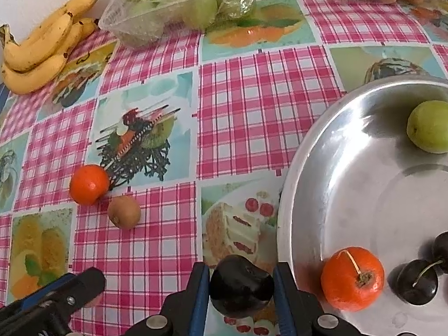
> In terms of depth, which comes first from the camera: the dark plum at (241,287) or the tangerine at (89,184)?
dark plum
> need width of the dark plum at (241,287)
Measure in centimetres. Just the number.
2.7
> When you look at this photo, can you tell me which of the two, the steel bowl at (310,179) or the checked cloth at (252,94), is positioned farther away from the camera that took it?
checked cloth
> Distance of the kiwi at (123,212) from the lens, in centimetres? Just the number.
18.6
